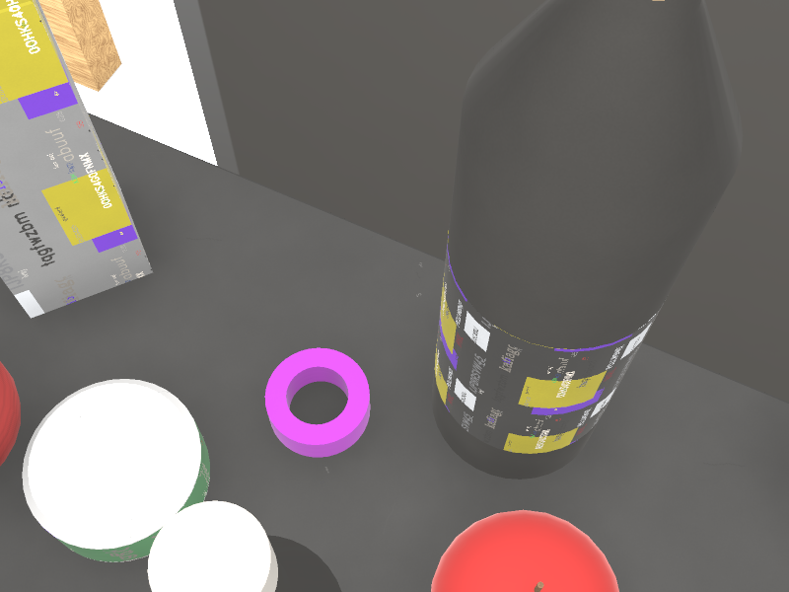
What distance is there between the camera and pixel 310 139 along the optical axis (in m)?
0.89

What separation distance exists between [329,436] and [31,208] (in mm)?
182

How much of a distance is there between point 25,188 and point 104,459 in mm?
132

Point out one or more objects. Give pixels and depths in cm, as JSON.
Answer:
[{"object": "can", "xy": [114, 468], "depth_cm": 44.0}]

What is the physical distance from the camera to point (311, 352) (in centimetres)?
48.8

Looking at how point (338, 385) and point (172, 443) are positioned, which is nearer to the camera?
point (172, 443)

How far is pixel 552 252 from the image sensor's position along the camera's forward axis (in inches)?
11.23

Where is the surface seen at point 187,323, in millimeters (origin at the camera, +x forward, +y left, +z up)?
(517, 115, -15)

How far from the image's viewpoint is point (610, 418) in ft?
1.61

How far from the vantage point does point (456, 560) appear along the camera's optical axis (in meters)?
0.39

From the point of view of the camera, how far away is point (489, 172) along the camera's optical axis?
0.28 m

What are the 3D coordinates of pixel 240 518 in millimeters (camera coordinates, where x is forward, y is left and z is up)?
(232, 39, -56)

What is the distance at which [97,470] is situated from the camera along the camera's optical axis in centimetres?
44.0

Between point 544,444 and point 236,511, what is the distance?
226 millimetres

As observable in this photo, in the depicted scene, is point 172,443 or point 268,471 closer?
point 172,443

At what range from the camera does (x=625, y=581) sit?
451 millimetres

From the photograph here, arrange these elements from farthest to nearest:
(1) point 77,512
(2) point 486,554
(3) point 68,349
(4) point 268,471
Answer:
(3) point 68,349 → (4) point 268,471 → (1) point 77,512 → (2) point 486,554

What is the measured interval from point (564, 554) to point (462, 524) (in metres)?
0.09
